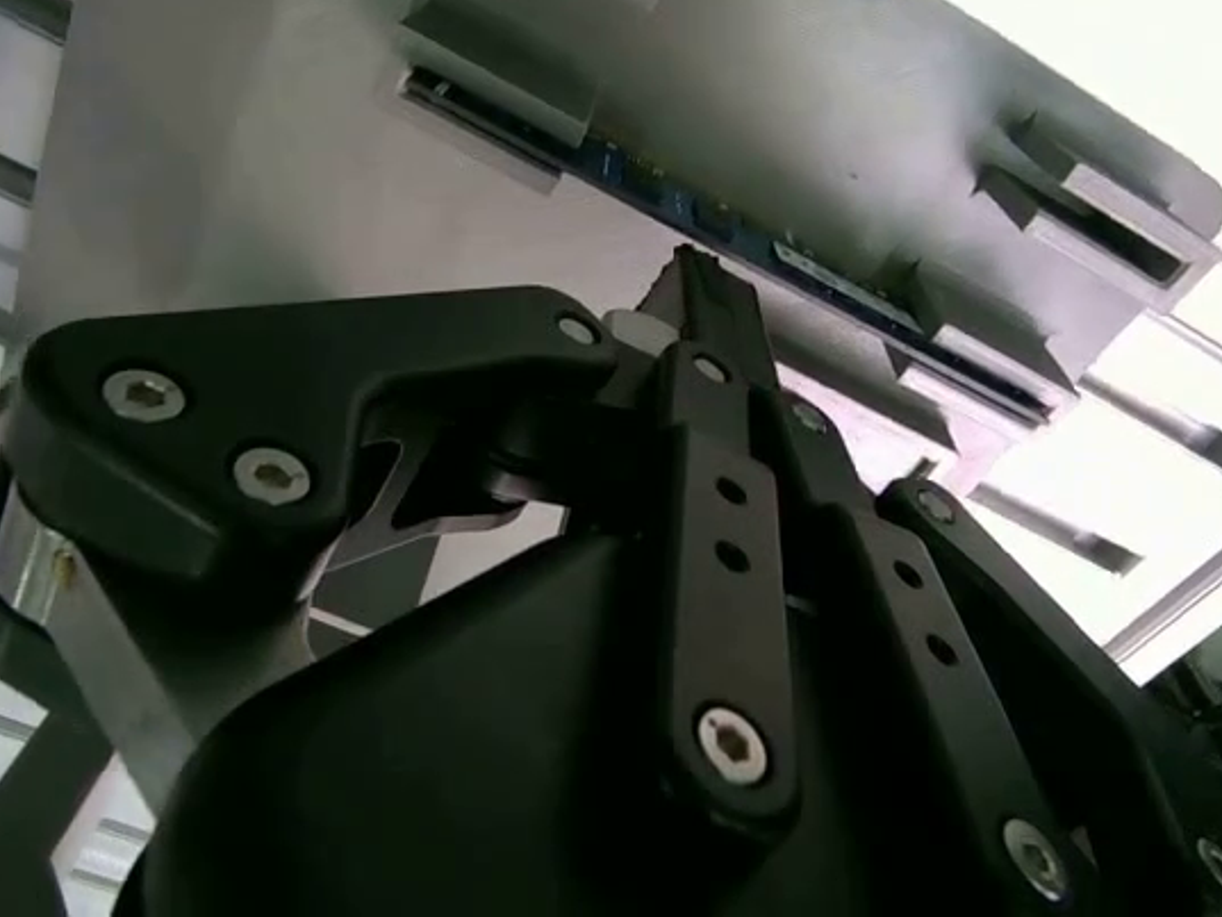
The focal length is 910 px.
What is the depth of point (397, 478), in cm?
10.4
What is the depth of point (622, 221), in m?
0.185
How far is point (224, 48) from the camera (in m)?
0.170
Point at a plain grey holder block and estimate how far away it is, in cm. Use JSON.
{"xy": [447, 35], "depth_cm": 15.0}
